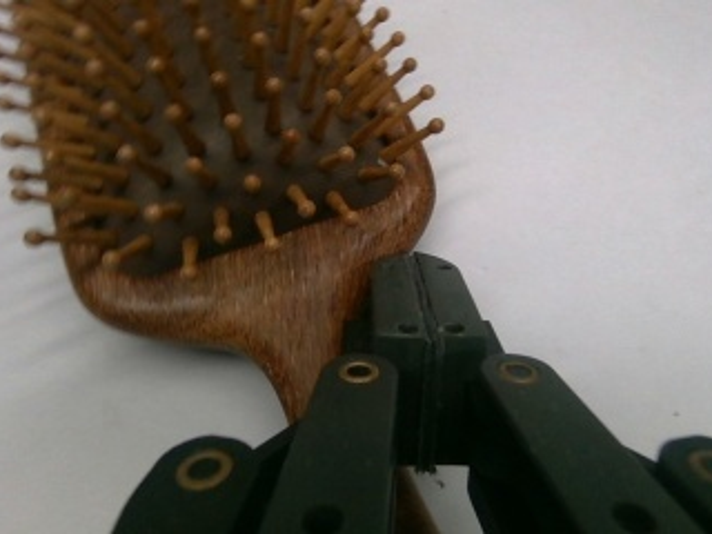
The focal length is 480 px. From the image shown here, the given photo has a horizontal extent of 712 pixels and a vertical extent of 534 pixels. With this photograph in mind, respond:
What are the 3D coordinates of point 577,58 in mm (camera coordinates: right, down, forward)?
(66, -62, 143)

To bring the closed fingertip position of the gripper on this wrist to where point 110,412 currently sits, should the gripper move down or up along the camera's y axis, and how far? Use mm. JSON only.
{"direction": "down", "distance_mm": 24}

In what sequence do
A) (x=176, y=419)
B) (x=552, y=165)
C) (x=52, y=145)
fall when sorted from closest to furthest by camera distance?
1. (x=52, y=145)
2. (x=176, y=419)
3. (x=552, y=165)

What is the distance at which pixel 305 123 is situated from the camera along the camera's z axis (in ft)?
0.300

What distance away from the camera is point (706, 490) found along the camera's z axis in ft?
0.170

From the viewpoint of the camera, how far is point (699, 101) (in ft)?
0.454

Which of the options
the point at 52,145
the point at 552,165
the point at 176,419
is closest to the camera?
the point at 52,145

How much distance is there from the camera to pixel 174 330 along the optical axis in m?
0.086

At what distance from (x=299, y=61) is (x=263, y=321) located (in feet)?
0.163

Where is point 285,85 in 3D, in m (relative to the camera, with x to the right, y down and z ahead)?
(-0.013, -0.035, 0.093)

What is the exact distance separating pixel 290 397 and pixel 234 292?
2.1 centimetres

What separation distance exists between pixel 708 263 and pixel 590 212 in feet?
0.103

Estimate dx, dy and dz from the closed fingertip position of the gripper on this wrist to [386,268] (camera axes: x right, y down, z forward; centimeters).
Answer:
(-0.5, -0.7, -2.4)

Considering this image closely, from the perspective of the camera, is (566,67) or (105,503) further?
(566,67)

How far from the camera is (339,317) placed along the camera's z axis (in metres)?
0.088

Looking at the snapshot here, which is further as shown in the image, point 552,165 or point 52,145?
point 552,165

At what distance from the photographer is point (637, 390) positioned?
109 millimetres

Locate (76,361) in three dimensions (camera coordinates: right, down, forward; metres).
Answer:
(-0.063, 0.021, 0.109)

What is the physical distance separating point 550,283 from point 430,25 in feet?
0.283

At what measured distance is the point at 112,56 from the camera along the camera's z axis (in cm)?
8.8

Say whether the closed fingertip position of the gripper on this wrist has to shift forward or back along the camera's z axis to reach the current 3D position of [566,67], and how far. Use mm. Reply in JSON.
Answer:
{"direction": "forward", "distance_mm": 28}

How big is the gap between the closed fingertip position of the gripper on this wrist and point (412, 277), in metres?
0.026

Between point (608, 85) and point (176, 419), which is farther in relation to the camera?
point (608, 85)

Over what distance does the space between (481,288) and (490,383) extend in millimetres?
53

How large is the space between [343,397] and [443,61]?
0.114 meters

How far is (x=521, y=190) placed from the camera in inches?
4.99

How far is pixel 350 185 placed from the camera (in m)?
0.093
